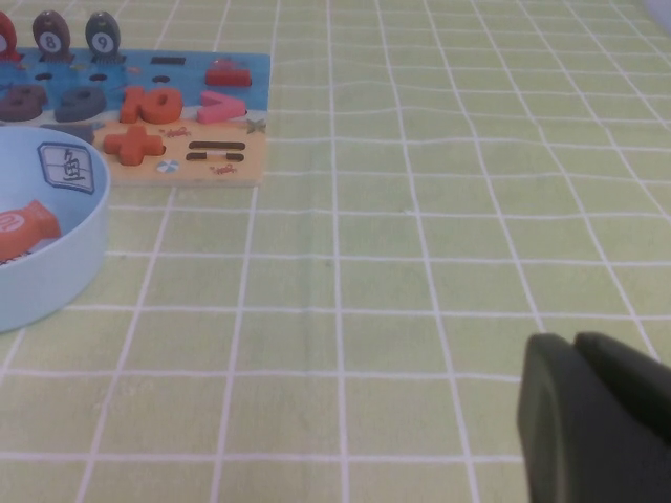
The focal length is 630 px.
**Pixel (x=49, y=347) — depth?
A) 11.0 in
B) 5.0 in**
A)

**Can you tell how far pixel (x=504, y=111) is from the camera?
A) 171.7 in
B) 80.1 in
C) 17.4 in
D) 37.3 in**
C)

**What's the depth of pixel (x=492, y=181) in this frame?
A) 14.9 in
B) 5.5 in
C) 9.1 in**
A)

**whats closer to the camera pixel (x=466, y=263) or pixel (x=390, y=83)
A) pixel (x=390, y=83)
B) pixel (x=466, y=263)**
B)

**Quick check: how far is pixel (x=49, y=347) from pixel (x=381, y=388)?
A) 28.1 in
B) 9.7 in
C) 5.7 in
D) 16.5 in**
C)

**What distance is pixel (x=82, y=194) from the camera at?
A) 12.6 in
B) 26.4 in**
A)

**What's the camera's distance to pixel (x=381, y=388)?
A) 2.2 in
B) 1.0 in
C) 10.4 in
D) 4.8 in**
C)

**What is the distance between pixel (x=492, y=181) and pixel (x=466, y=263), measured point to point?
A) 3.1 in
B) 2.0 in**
A)

